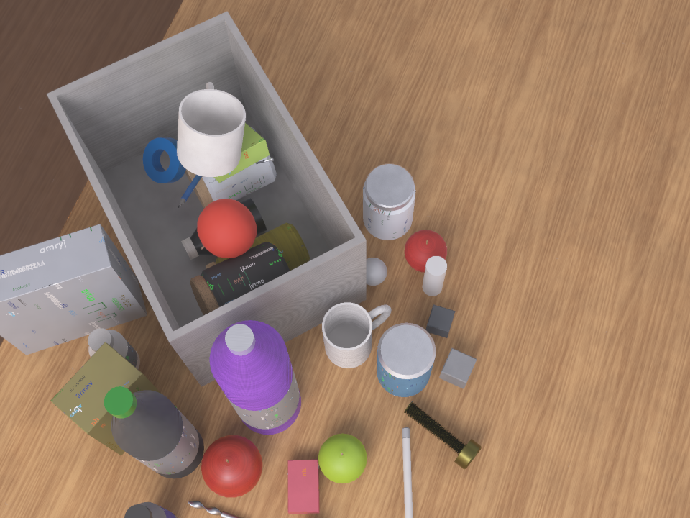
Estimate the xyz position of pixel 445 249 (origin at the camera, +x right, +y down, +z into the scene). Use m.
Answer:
(0.142, -0.014, 1.260)

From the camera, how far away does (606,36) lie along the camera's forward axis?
1431 mm

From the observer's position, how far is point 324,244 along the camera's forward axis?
1.306 m

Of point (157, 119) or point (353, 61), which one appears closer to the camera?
point (157, 119)

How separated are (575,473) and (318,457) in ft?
1.118

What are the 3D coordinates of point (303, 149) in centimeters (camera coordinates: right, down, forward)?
(-5.2, -13.7, 111.9)

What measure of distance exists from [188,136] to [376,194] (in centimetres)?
26.4

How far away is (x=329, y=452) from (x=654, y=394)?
1.479ft

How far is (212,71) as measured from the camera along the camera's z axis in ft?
4.198

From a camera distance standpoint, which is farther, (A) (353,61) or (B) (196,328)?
(A) (353,61)

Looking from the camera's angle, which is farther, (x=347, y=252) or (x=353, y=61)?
(x=353, y=61)

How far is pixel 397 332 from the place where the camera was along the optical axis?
3.752 feet

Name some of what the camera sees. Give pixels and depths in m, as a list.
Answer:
- can [405, 359]: 1.131 m
- box [65, 290]: 1.111 m

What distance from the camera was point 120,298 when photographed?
118.9 centimetres

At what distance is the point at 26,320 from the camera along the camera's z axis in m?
1.153

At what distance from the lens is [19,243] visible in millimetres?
2319

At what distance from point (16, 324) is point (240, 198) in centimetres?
36.7

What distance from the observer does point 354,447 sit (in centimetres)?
114.7
